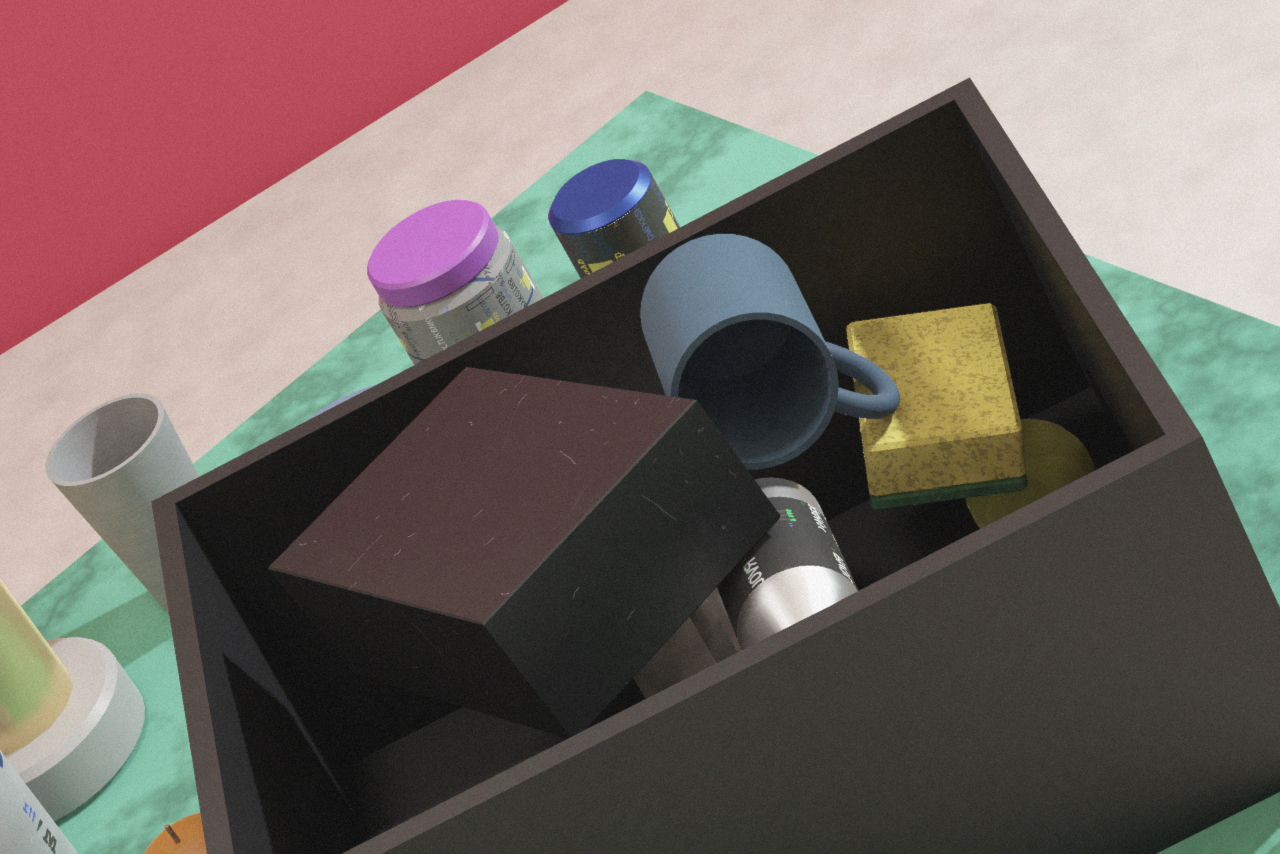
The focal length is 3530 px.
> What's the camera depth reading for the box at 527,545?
~4.4 feet
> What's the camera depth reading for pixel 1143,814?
~4.4 feet
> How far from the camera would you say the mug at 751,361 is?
~5.0 feet
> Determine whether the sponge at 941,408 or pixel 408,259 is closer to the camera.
the sponge at 941,408
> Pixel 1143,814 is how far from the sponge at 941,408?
~0.7 feet
